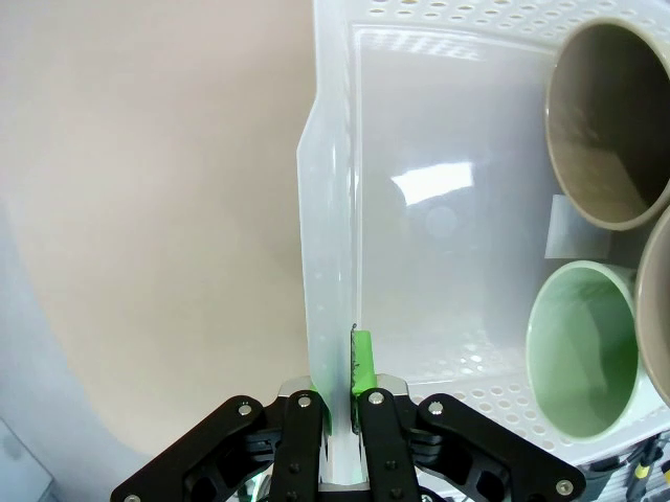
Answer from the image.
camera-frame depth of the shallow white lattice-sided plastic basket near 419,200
8.1 inches

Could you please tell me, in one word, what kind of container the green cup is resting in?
Basket

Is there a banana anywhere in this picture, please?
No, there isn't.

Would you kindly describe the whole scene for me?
A black gripper with bright green fingertips is at the side of a white plastic basket with perforated sides. Toward the right there are a light green cup and two brownish or beige cups, one of them only partly in view. To the left is a plain, pale beige surface.

